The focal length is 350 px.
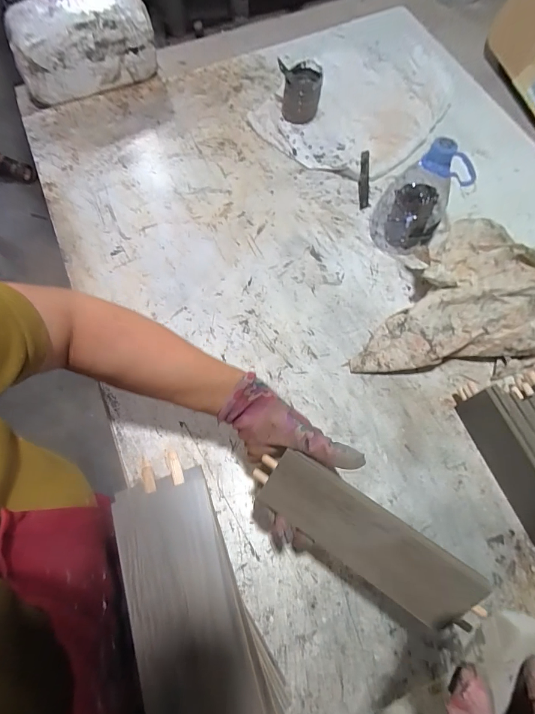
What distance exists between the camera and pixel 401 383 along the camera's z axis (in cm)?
49.5

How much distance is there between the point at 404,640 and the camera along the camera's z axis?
0.344 metres

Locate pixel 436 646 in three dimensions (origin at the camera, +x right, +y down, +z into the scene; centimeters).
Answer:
(18.5, 31.8, 34.1)

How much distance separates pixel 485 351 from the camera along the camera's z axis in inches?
19.38

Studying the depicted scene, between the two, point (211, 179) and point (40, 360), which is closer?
point (40, 360)

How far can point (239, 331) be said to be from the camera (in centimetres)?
52.4

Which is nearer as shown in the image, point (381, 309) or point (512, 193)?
point (381, 309)

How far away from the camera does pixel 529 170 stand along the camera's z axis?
67.9 centimetres

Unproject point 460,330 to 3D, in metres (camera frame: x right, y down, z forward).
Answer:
(0.243, -0.025, 0.476)

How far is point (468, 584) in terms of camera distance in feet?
0.903

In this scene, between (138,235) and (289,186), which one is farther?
(289,186)

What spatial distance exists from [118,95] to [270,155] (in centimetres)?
38.1

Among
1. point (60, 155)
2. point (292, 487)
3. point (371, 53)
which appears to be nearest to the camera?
point (292, 487)

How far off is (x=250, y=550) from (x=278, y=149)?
690mm

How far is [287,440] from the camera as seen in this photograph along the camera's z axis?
326 mm

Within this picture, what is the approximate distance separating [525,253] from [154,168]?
24.28 inches

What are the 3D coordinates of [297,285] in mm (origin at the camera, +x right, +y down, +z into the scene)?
(43, -100, 571)

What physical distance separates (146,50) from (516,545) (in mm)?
1086

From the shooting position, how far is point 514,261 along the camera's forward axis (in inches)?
20.39

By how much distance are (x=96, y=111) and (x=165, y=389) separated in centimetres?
73.9

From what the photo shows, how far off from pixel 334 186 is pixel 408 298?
0.813ft

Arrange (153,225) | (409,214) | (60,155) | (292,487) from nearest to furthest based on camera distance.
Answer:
1. (292,487)
2. (409,214)
3. (153,225)
4. (60,155)

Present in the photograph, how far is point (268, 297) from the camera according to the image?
0.555m
